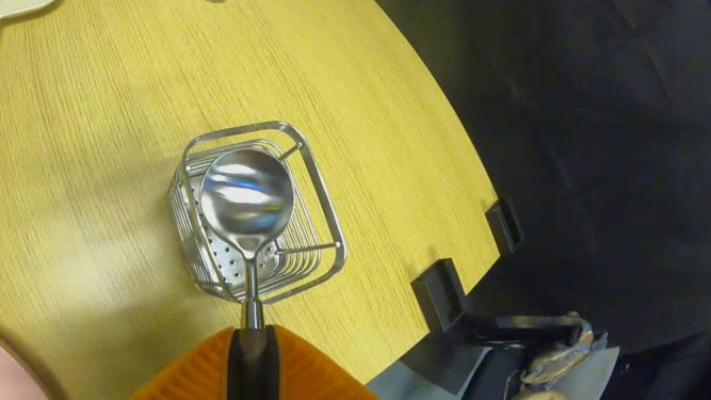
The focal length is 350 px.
What depth does the camera see the spot at pixel column 107, row 104 at, in centimeters? Answer in JSON.
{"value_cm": 22}
Find the depth of the spot at pixel column 421, row 205. Answer in centimeters. Answer in JSON.
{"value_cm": 39}
please estimate depth for the spot at pixel column 404, row 351
Answer in centimeters. Answer in JSON.
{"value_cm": 33}
the depth at the spot at pixel column 213, row 213, in centimeters? Answer in JSON.
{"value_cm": 14}
Camera-to-spot at pixel column 29, row 243 range, in centimeters? Answer in JSON.
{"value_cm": 16}
If I'm looking through this camera, how far away is the spot at pixel column 313, row 241, in centimeters? Answer in JSON.
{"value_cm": 30}
